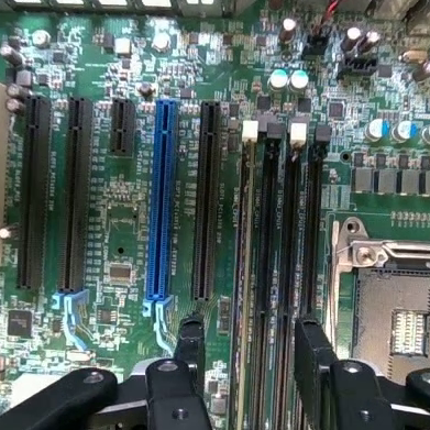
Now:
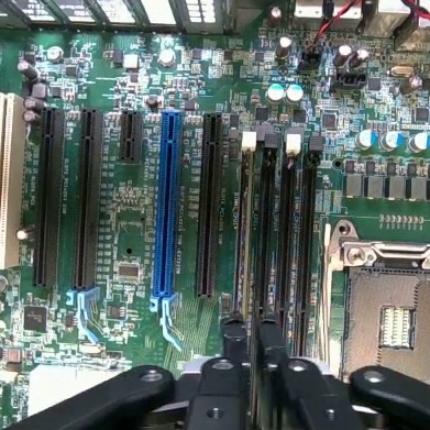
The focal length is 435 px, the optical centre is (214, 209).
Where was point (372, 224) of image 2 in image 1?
[382, 222]
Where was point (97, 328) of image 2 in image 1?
[86, 333]
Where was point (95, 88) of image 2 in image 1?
[84, 75]
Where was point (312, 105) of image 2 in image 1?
[318, 93]
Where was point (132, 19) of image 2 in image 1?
[124, 1]
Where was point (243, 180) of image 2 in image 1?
[244, 174]
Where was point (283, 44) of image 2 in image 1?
[286, 27]
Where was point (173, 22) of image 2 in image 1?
[168, 4]
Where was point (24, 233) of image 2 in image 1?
[7, 231]
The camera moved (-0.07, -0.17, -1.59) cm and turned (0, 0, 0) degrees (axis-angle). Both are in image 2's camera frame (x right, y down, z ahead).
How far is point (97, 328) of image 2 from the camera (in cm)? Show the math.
Same point in image 1: (86, 333)
Lens distortion: small
Without the rotation = (86, 333) rotated by (0, 0, 0) degrees = (86, 333)
Shift in x = 86 - 97 = -11 px
Pixels from centre = 86 - 214 = -128 px
Depth = (focal length × move right - pixels from centre × move ahead) / shift = (435 × (-0.07) - (-128) × (-1.59)) / (-11) = (-30.45 - 203.52) / (-11) = -233.97 / (-11) = 21.3 cm
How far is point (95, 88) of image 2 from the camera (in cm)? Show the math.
Same point in image 1: (84, 75)
Lens distortion: small
Without the rotation = (84, 75) rotated by (0, 0, 0) degrees = (84, 75)
Shift in y = 75 - 88 = -13 px
Pixels from centre = 75 - 209 = -134 px
Depth = (focal length × move down - pixels from centre × move ahead) / shift = (435 × (-0.17) - (-134) × (-1.59)) / (-13) = (-73.95 - 213.06) / (-13) = -287.01 / (-13) = 22.1 cm
